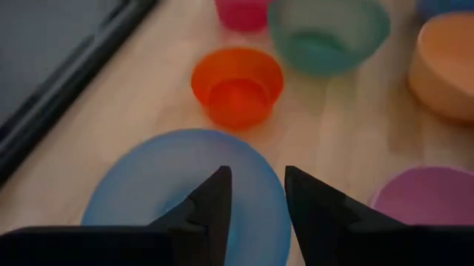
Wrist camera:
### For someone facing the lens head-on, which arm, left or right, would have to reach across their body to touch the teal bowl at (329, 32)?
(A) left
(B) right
(B) right

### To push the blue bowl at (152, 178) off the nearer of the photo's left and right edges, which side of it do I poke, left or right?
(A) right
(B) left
(A) right

